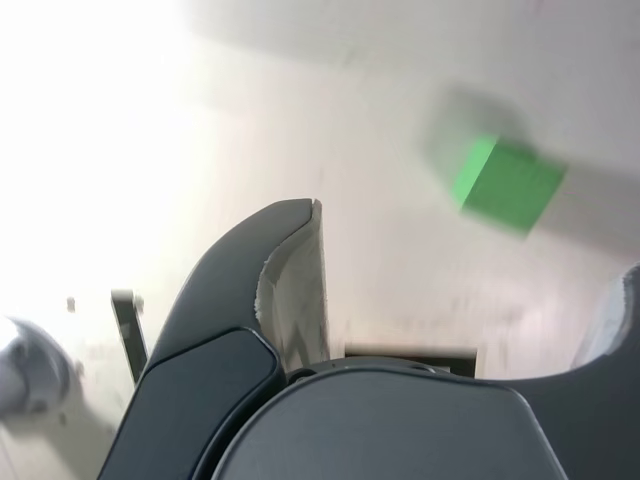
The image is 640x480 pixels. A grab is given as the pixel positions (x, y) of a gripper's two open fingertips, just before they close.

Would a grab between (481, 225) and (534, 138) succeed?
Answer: Yes

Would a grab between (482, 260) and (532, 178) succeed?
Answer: No

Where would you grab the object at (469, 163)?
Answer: [[479, 222], [521, 136]]

